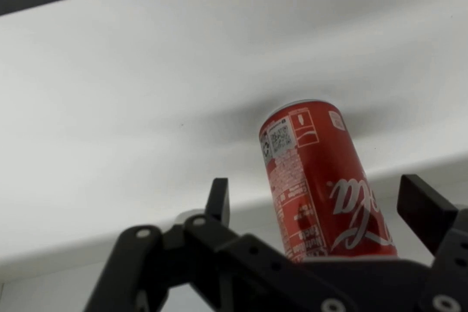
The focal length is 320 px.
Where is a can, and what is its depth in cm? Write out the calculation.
Pixel: (320, 173)
Edge pixels: (275, 207), (363, 171)
Apparent size = sqrt((363 - 275)**2 + (207 - 171)**2) = 95 px
True size ~ 5.5 cm
Depth = focal length * true size / apparent size = 320 * 5.5 / 95 = 18.5 cm
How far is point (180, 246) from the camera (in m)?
0.11
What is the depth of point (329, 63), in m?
0.17
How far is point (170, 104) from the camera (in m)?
0.18
